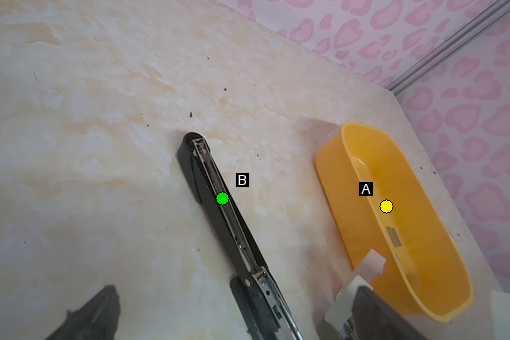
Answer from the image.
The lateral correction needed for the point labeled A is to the right.
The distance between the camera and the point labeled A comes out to 42 centimeters.
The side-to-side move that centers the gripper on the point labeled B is 1 centimeter to the left.
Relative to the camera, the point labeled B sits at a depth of 24 centimeters.
